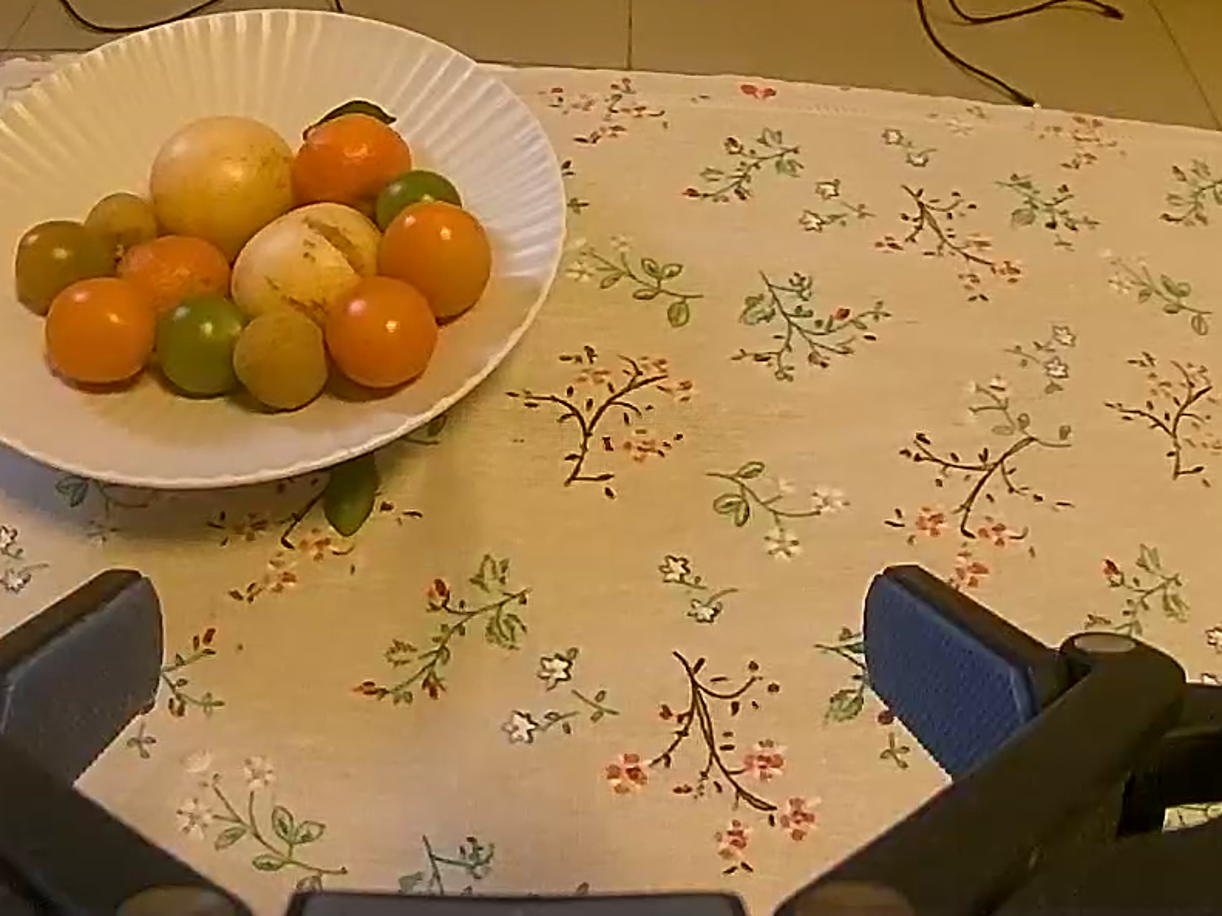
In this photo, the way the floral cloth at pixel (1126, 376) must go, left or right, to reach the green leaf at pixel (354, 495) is left.
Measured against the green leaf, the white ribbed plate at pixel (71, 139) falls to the left in the image.
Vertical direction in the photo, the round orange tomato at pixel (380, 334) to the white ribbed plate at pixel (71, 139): up.
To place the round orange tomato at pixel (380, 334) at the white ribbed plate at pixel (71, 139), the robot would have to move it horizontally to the left in the image.
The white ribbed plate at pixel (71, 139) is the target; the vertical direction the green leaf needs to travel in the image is up.
